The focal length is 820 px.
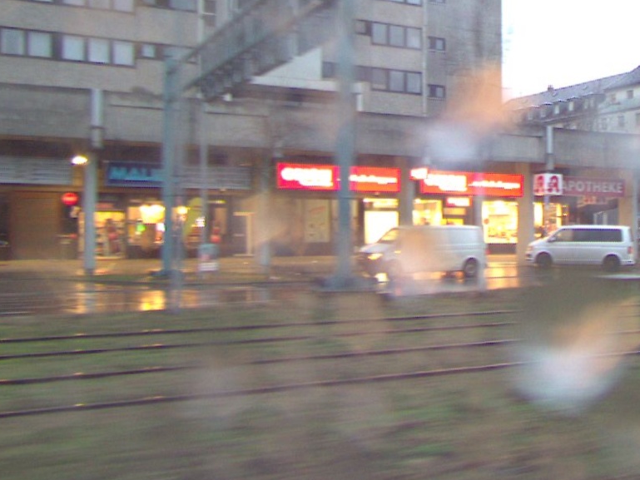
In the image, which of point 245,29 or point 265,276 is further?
point 265,276

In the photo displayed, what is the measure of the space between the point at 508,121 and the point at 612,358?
32.8 meters

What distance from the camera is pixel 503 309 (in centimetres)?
1285

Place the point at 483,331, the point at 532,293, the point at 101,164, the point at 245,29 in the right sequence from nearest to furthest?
the point at 483,331
the point at 532,293
the point at 245,29
the point at 101,164

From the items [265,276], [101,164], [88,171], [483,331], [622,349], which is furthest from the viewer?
[101,164]

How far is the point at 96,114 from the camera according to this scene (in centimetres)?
3234

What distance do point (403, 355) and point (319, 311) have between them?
463cm

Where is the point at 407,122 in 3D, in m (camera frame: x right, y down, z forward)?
(4.07, -5.17, 37.35)

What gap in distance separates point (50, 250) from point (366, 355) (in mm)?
32492

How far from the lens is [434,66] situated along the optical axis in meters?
61.6

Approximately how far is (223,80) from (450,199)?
2511cm

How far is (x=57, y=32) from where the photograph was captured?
1748 inches

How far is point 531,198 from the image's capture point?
138 feet

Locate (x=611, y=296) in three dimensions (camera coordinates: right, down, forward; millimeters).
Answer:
(5610, 1061, 15241)

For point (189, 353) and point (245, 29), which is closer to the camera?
point (189, 353)

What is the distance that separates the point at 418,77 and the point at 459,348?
45.2 meters

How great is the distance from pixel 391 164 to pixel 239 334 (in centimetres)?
2904

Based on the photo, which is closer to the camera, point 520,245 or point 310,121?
point 310,121

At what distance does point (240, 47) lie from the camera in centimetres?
2127

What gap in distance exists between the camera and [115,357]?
8732mm

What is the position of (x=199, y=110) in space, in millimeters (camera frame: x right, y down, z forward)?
(-3990, -4253, 28514)

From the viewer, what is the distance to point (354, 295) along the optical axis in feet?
49.3

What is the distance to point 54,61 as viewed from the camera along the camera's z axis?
4421cm
